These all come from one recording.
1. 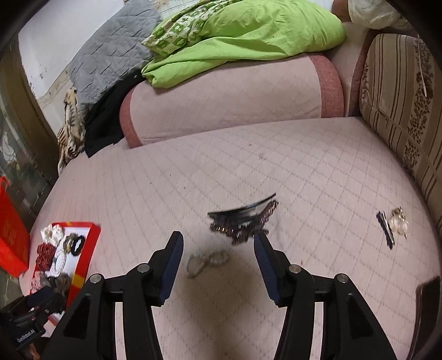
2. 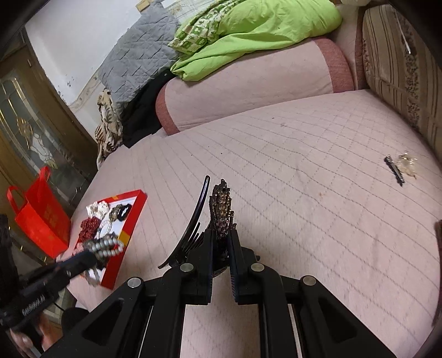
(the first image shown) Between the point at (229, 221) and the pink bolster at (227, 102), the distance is 37.9 cm.
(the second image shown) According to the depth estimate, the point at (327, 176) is 24.1 cm from the camera.
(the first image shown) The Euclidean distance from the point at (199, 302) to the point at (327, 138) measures 43.7 cm.
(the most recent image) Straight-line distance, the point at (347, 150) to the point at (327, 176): 8.4 cm.
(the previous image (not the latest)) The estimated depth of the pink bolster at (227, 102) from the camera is 47.0 cm.
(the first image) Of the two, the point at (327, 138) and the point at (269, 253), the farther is the point at (327, 138).
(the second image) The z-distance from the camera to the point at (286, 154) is 31.3 cm.
